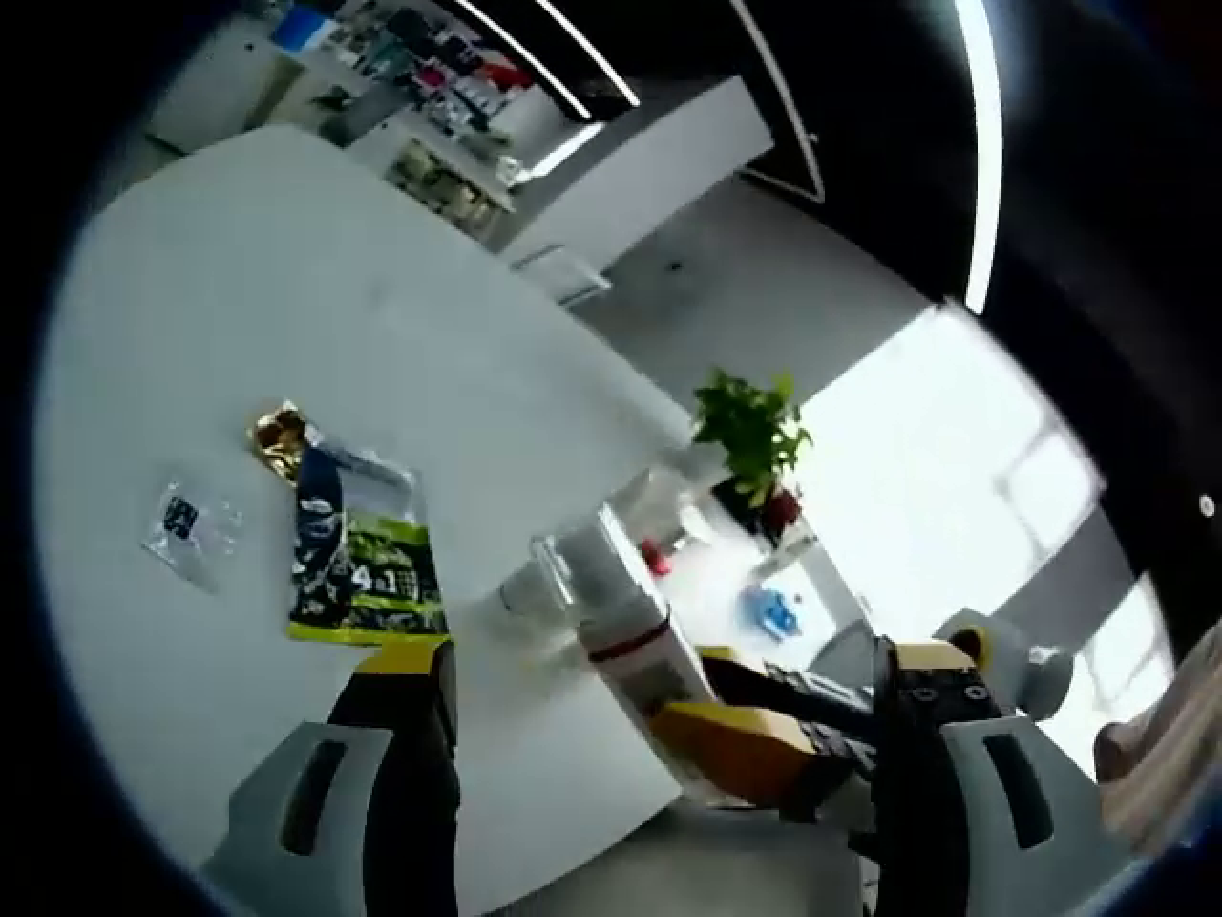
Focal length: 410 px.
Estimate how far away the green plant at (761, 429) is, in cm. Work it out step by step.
Actual size ≈ 32.8 cm
Endpoints: (715, 374), (792, 466)
Size in the image = √((792 − 715)² + (466 − 374)²) = 120 px
Distance from the camera = focal length × actual size ÷ size in the image = 410 × 32.8 ÷ 120 = 112.1 cm
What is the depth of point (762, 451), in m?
1.00
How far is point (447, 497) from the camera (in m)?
0.32
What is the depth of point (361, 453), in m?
0.26
